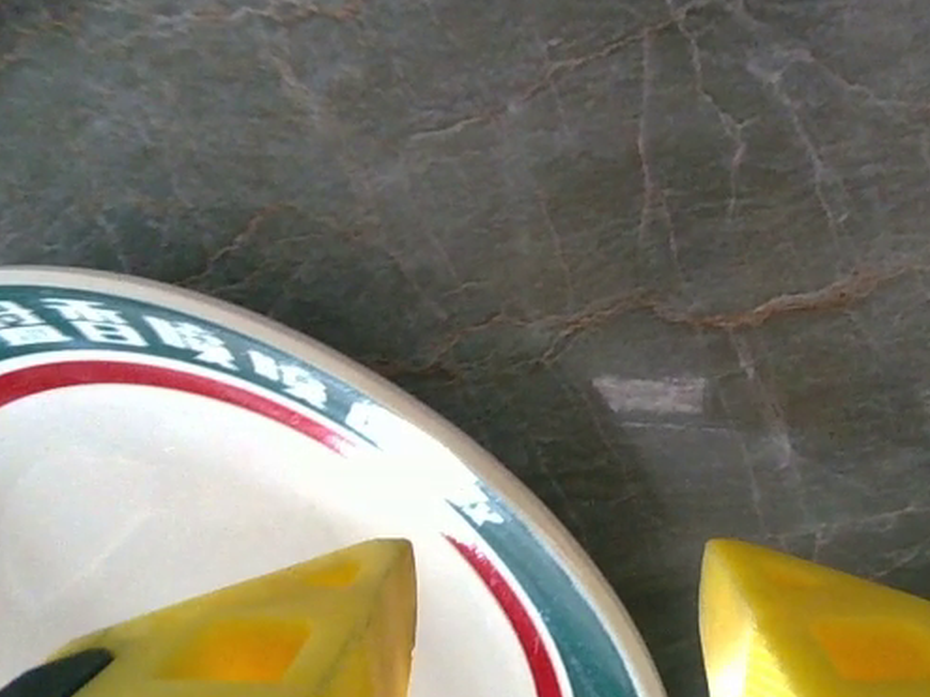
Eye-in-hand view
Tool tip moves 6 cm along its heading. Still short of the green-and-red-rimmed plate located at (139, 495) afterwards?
nope

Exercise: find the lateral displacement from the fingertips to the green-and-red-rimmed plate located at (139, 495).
Close to 7.7 cm to the left.

